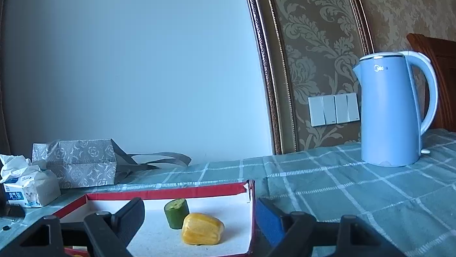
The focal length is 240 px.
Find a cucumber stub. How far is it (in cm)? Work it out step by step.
Position in the image: (176, 213)
Opposite edges: (166, 217), (189, 210)
Size in pixels = √((189 - 166)² + (217 - 210)²) = 24 px
Actual size ≈ 3.3 cm
Distance from the camera = focal length × actual size / size in pixels = 240 × 3.3 / 24 = 33.0 cm
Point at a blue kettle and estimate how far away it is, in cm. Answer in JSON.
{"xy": [392, 111], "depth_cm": 36.1}
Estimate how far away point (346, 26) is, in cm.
61.1
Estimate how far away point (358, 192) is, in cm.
31.3
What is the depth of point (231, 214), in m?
0.334
